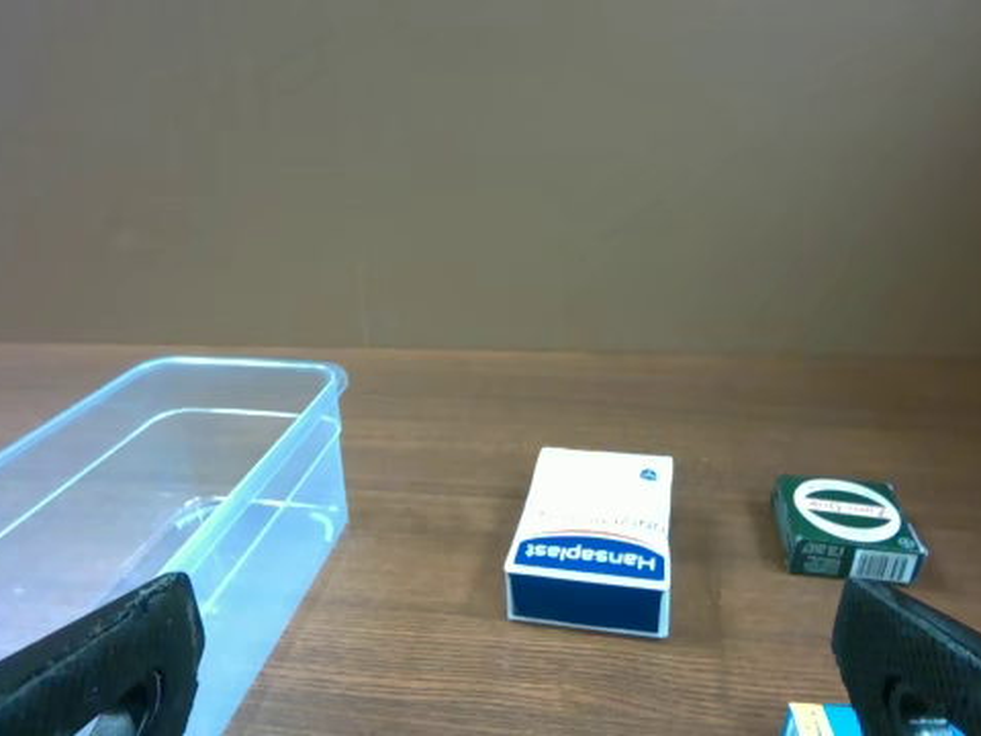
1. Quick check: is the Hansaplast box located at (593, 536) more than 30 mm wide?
Yep
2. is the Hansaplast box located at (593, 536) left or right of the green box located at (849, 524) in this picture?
left
